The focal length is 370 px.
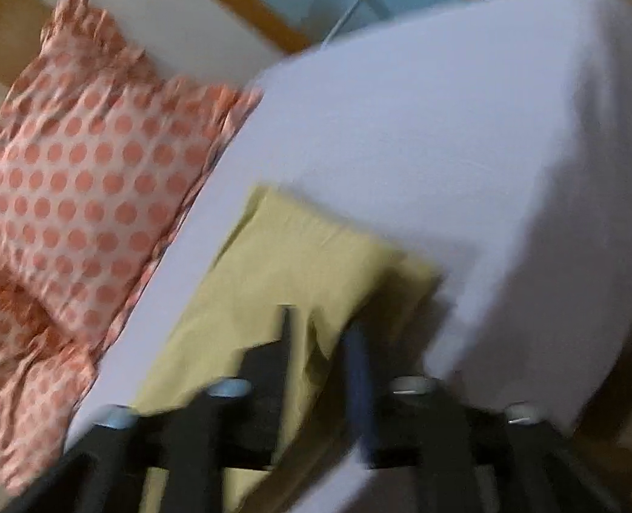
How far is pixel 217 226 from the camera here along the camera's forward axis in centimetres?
32.7

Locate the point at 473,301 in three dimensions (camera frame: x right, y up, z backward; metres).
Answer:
(0.052, -0.016, -0.115)

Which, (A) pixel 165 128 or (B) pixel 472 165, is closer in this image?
(B) pixel 472 165

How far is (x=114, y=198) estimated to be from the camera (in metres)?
0.405

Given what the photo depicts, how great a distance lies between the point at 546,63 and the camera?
0.131m

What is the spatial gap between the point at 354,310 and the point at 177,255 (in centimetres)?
30.5

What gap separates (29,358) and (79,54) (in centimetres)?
51.8

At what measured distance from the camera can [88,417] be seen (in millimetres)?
406

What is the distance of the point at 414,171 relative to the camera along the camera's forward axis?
0.557ft

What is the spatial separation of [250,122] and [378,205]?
0.310 metres

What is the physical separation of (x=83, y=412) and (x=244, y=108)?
19.43 inches

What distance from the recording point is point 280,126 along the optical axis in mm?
342

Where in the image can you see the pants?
(297, 264)

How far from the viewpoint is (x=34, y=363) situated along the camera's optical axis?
1.675 feet

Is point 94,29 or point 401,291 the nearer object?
point 401,291

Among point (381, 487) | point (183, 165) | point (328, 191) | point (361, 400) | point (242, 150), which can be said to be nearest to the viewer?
point (361, 400)

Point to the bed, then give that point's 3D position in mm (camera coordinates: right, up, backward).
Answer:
(503, 143), at (77, 45, -134)

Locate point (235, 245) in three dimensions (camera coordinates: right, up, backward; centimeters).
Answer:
(-5.6, 0.7, -25.4)

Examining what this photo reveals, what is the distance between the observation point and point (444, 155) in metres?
0.158
